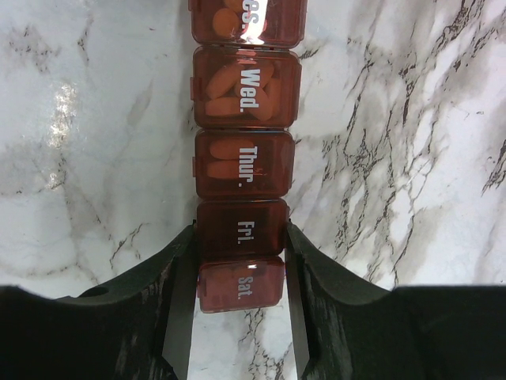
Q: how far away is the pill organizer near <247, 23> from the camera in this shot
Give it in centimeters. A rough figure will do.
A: 10 centimeters
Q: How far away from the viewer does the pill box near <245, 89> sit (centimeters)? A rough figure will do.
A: 11 centimeters
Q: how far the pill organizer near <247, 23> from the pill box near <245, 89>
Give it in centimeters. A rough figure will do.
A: 2 centimeters
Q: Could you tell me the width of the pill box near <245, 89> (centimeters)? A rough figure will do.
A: 3 centimeters
